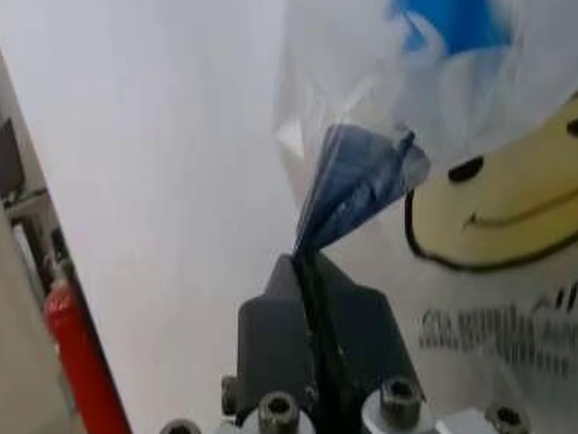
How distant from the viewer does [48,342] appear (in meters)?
1.802

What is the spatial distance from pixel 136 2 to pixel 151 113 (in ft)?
0.322

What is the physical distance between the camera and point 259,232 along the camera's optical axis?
54.7cm

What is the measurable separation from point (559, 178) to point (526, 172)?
0.76 inches

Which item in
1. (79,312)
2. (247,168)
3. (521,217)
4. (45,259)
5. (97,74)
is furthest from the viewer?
(45,259)

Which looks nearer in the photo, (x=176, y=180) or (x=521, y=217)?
(x=521, y=217)

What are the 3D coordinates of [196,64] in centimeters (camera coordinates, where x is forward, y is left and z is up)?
(54.2, 10.3, 12.5)

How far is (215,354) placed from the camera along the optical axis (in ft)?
2.161

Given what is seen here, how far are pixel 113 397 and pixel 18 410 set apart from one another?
1145 mm

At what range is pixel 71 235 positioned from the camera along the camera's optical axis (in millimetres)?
844

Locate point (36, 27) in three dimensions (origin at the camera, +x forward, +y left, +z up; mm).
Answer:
(732, 385, 215)

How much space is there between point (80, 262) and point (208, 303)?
342 millimetres

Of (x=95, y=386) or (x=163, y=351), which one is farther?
(x=95, y=386)

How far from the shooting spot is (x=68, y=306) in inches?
35.47

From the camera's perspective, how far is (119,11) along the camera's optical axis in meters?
0.602

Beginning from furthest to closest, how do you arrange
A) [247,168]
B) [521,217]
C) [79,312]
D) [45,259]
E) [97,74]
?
[45,259]
[79,312]
[97,74]
[247,168]
[521,217]

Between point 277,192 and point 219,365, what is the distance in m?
0.240

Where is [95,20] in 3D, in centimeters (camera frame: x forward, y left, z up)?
(63.5, 25.4, 19.1)

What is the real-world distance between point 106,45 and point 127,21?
2.25 inches

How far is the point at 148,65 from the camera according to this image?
0.594 metres

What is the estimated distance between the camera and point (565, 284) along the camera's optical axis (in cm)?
33.6

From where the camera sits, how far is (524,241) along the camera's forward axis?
34.3 centimetres

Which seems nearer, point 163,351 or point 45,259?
point 163,351
